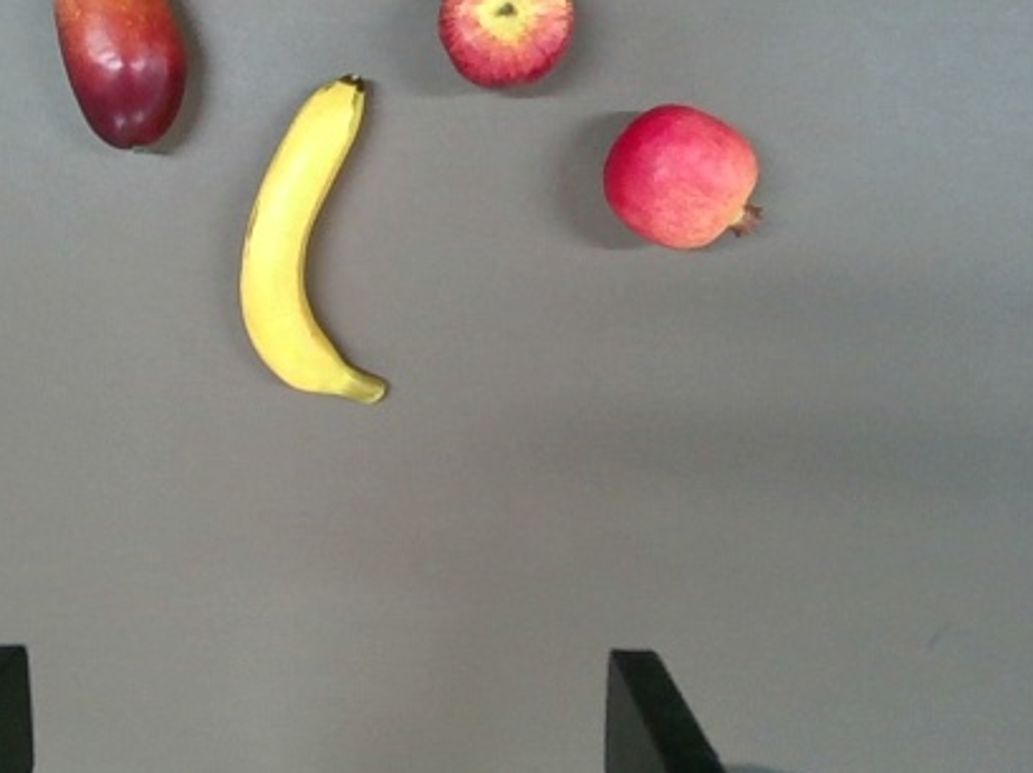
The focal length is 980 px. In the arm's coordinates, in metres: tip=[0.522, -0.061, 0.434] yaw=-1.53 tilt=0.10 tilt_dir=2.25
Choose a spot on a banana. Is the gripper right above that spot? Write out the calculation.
Banana: at (289, 342)
Going straight down, the gripper lands at: (421, 324)
Gap right in the picture ≈ -0.077 m
Gap up in the picture ≈ -0.006 m
Picture right, in the arm's axes = (cos(yaw), sin(yaw)) = (cos(-1.53), sin(-1.53)) = (0.041, -0.999)
Picture up, in the arm's axes = (-sin(yaw), cos(yaw)) = (0.999, 0.041)
Move = gap right · picture right + gap up · picture up = -0.077 · (0.041, -0.999) + (-0.006) · (0.999, 0.041) = (-0.009, 0.077) m
New position = tip + move = (0.522, -0.061) + (-0.009, 0.077) = (0.513, 0.016) m
Distance to move = √((-0.009)² + 0.077²) = 0.078 m
Lined up (within 0.02 m)? 0.078 ≥ 0.02, so no
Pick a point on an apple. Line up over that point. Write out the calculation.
Apple: at (508, 3)
Going straight down, the gripper lands at: (421, 324)
Gap right in the picture ≈ 0.050 m
Gap up in the picture ≈ 0.176 m
Picture right, in the arm's axes = (cos(yaw), sin(yaw)) = (cos(-1.53), sin(-1.53)) = (0.041, -0.999)
Picture up, in the arm's axes = (-sin(yaw), cos(yaw)) = (0.999, 0.041)
Move = gap right · picture right + gap up · picture up = 0.050 · (0.041, -0.999) + 0.176 · (0.999, 0.041) = (0.178, -0.043) m
New position = tip + move = (0.522, -0.061) + (0.178, -0.043) = (0.700, -0.104) m
Distance to move = √(0.178² + (-0.043)²) = 0.183 m
Lined up before the move (within 0.02 m)? 0.183 ≥ 0.02, so no
